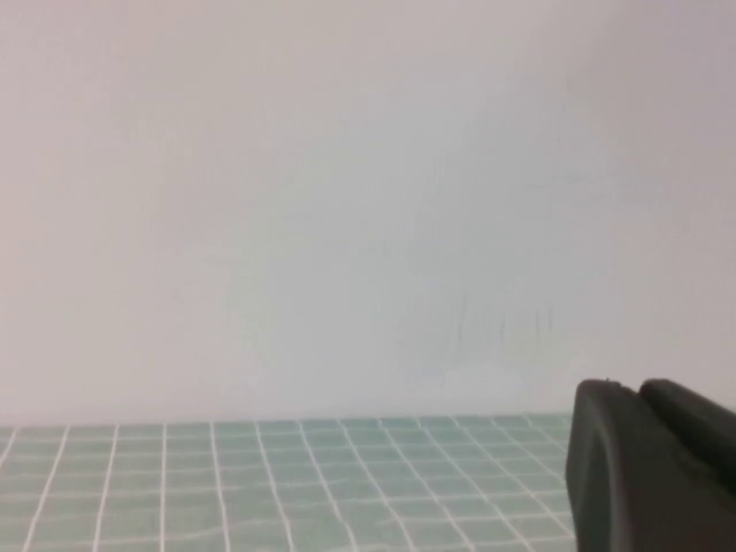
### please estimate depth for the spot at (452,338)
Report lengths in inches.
33 inches.

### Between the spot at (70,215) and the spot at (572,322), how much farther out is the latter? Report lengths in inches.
7 inches.

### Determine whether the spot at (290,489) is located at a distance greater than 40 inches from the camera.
No.

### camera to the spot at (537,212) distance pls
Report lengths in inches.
32 inches.

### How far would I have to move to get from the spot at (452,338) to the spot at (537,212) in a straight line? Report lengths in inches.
7 inches.

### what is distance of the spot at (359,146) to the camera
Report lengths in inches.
29 inches.

